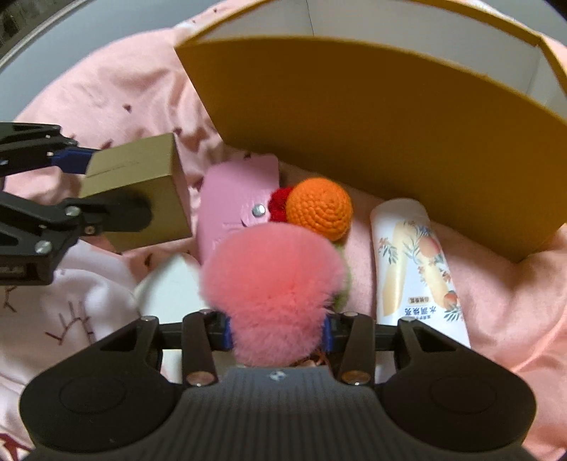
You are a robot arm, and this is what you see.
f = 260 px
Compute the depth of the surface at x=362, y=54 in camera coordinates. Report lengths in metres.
0.100 metres.
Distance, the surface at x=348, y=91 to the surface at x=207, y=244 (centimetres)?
14.5 centimetres.
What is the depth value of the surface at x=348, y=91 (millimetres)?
125 millimetres.
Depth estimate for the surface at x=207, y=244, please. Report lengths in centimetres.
19.8 centimetres.
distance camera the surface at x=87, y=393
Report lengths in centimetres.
4.1 centimetres.
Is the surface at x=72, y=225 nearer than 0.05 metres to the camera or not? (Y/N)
N.
